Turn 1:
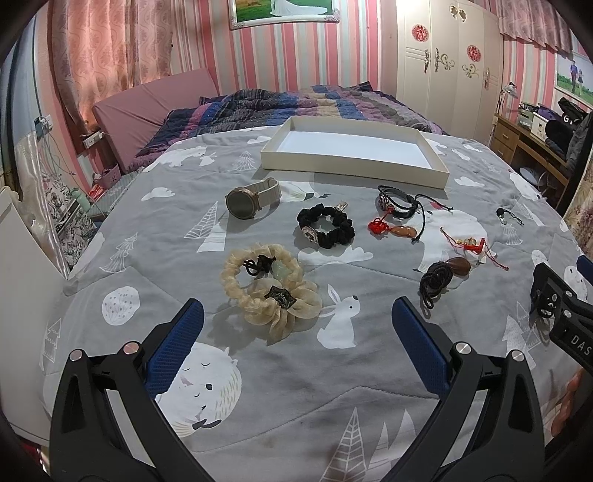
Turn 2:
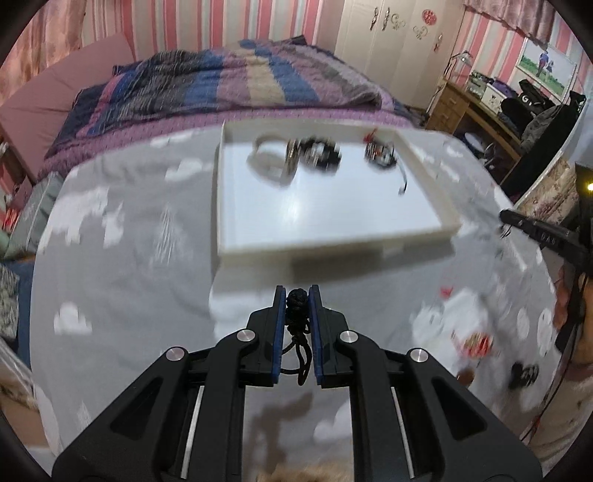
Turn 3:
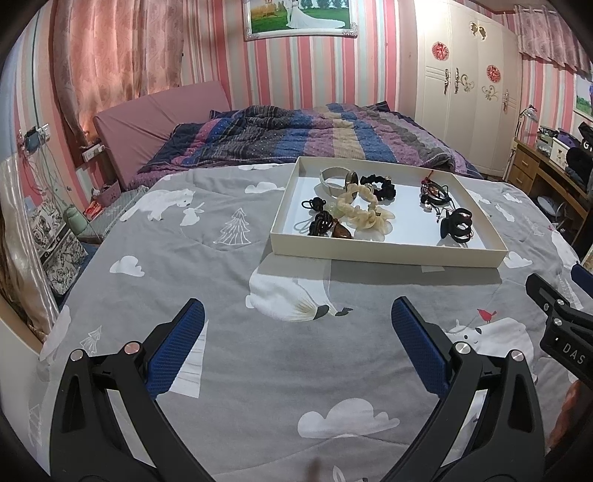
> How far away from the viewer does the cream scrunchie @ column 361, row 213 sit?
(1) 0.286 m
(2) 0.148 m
(1) 0.286 m
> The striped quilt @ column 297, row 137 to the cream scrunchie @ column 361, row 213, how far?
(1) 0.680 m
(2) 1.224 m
(2) 1.224 m
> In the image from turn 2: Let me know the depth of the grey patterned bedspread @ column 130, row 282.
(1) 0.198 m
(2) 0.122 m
(1) 0.198 m
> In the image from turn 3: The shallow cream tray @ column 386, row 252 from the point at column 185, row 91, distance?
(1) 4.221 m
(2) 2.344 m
(2) 2.344 m
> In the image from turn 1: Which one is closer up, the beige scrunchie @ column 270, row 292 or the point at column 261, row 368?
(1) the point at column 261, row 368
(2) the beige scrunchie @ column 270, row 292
(1) the point at column 261, row 368
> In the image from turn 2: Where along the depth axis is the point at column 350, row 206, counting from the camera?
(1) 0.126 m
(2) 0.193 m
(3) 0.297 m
(3) 0.297 m
